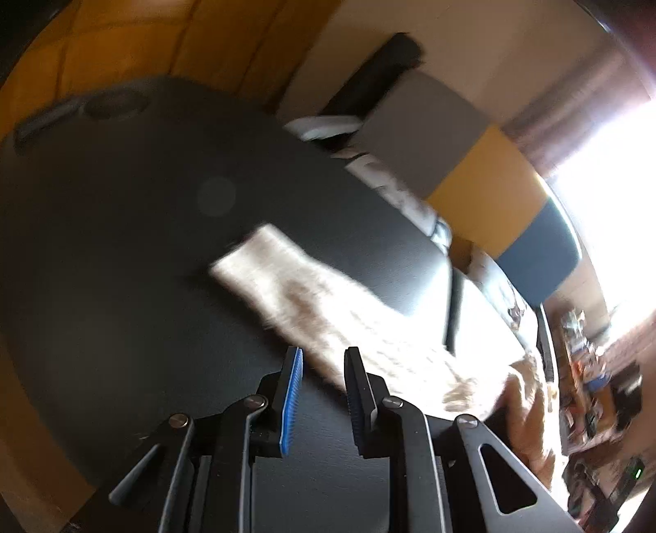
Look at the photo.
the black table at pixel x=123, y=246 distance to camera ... 152 millimetres.
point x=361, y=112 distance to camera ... 814 millimetres.
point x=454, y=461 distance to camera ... 55 millimetres.
